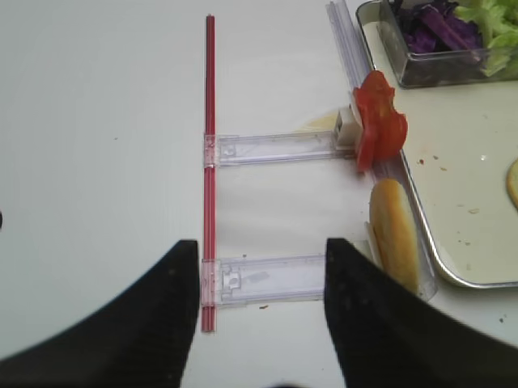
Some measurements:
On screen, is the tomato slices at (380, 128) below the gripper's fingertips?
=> No.
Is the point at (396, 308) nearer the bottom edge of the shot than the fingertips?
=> Yes.
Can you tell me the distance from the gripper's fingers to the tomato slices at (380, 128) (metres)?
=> 0.272 metres.
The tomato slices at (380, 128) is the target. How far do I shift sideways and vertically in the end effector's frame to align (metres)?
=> 0.111 metres right, 0.023 metres down.
